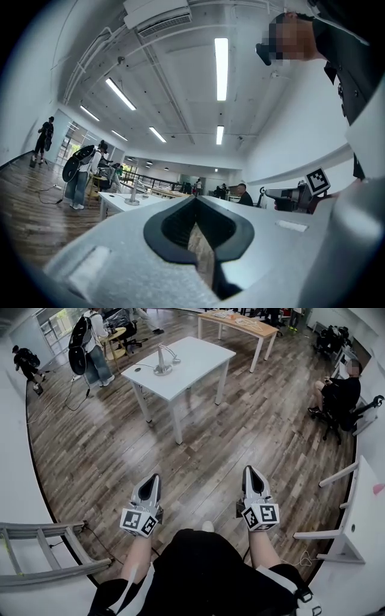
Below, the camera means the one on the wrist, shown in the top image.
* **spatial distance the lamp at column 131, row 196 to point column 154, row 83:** 3.03 m
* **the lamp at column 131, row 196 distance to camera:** 0.71 m
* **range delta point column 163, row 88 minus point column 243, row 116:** -0.40 m
